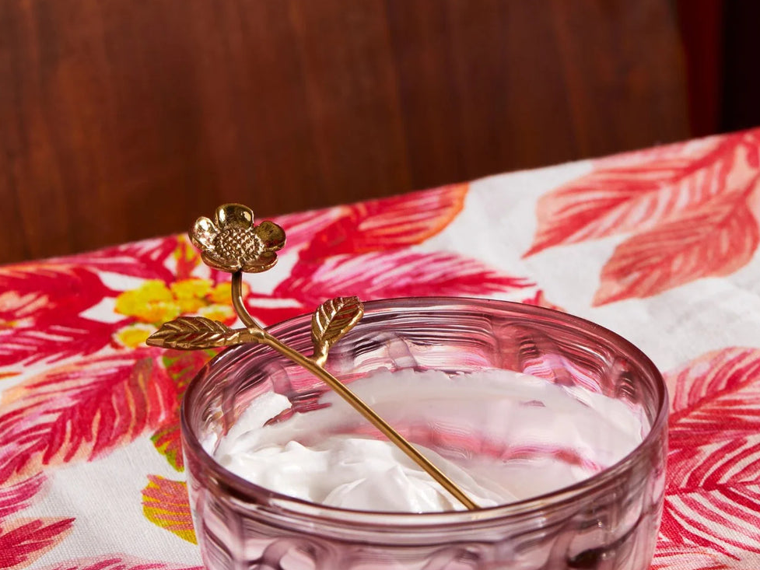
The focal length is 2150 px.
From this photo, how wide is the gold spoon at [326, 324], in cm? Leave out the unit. 3.5
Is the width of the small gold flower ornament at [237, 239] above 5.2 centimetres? No
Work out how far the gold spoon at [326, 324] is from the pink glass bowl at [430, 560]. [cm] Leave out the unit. 10.6
